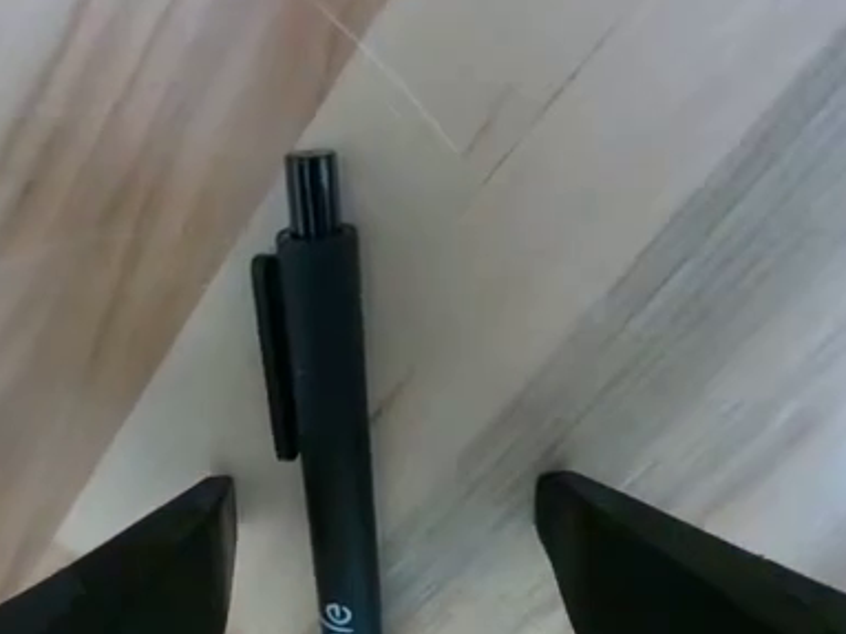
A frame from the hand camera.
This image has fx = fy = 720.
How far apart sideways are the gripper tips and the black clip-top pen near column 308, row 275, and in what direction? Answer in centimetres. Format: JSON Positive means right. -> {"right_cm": -1.2}
